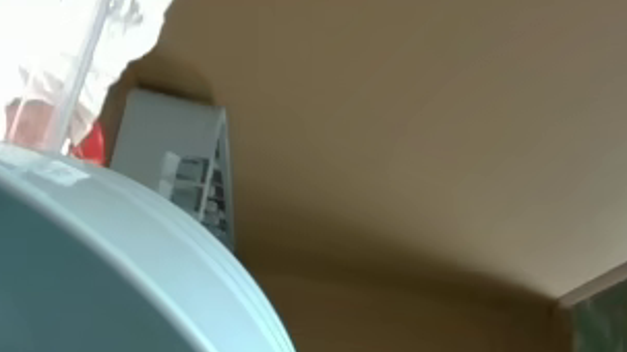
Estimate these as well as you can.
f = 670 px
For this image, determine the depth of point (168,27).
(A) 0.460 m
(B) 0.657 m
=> (B) 0.657 m
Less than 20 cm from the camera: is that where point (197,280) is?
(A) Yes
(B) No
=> (A) Yes
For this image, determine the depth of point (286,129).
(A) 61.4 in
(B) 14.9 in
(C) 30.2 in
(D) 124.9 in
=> (C) 30.2 in
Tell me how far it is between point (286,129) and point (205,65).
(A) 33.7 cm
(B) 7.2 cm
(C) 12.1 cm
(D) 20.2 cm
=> (C) 12.1 cm
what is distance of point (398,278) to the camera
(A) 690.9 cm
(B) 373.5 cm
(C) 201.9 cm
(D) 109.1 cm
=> (D) 109.1 cm
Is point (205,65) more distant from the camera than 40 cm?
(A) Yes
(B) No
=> (A) Yes
